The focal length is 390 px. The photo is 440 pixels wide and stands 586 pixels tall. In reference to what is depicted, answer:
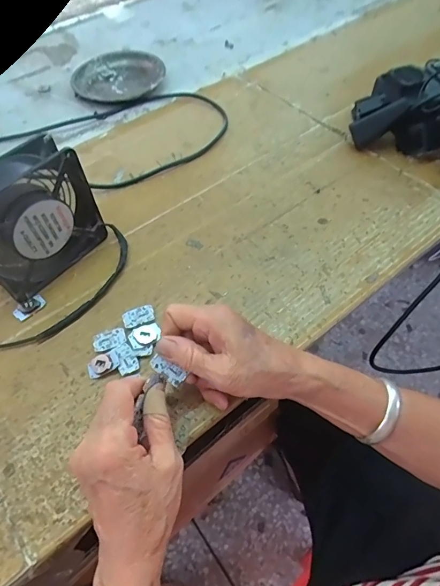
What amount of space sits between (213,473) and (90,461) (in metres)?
0.832

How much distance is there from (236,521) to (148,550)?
2.661 feet

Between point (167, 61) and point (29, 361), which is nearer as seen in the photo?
point (29, 361)

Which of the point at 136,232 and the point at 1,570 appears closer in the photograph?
the point at 1,570

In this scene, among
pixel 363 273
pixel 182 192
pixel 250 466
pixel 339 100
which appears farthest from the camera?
pixel 250 466

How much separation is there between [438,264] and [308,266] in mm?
1193

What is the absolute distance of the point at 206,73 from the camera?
0.638 metres

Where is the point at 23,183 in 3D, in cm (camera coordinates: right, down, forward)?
(-18.5, -10.3, 36.9)

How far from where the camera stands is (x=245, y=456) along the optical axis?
3.297 feet

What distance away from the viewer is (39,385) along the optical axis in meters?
0.347

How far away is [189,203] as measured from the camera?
467 millimetres

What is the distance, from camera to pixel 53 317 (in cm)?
38.2

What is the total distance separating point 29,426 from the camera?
0.325m

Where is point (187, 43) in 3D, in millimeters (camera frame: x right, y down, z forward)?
(-58, -444, 695)

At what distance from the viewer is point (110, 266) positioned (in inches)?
16.22

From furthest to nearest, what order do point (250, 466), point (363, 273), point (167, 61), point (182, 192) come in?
point (250, 466), point (167, 61), point (182, 192), point (363, 273)

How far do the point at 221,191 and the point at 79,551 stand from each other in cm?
38.5

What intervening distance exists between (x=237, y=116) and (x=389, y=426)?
0.452 meters

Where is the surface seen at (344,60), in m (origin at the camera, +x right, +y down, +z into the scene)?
(0.204, -0.383, 0.643)

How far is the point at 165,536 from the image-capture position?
0.828ft

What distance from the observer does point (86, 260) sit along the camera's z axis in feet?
1.399

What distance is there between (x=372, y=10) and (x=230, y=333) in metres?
0.795

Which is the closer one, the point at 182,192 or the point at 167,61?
the point at 182,192
